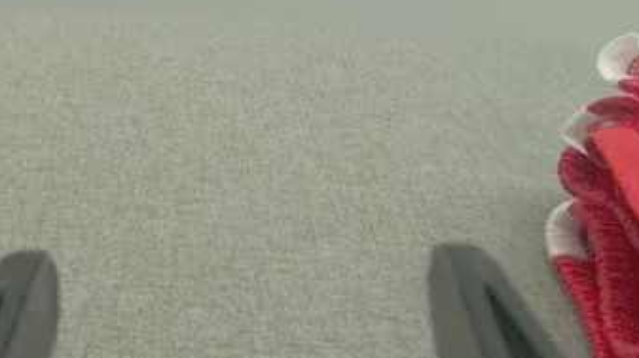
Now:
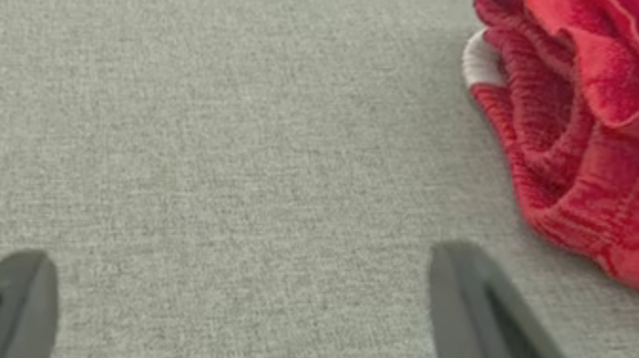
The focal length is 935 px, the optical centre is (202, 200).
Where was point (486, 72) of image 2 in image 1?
[570, 245]
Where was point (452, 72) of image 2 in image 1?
[533, 239]
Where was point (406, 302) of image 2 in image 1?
out of view
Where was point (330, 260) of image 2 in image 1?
out of view
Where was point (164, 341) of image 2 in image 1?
out of view
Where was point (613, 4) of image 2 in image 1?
out of view
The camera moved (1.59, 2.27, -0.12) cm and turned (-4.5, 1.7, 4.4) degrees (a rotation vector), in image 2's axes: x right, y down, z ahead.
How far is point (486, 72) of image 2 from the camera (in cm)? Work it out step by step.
Match in image 1: (570, 245)
Lens distortion: small
Corrected for the turn = (570, 245) rotated by (4.5, -1.7, -4.4) degrees = (538, 144)
Disparity in y = 144 − 72 = 72 px
Pixels from centre = 144 − 200 = -56 px
Depth = (focal length × move down − pixels from centre × move ahead) / disparity = (935 × 2.27 − (-56) × (-0.12)) / 72 = (2122.45 − 6.72) / 72 = 2115.73 / 72 = 29.4 cm
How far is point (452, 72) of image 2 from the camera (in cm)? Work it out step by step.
Match in image 1: (533, 239)
Lens distortion: small
Corrected for the turn = (533, 239) rotated by (4.5, -1.7, -4.4) degrees = (502, 141)
Disparity in y = 141 − 72 = 69 px
Pixels from centre = 141 − 200 = -59 px
Depth = (focal length × move down − pixels from centre × move ahead) / disparity = (935 × 2.27 − (-59) × (-0.12)) / 69 = (2122.45 − 7.08) / 69 = 2115.37 / 69 = 30.7 cm
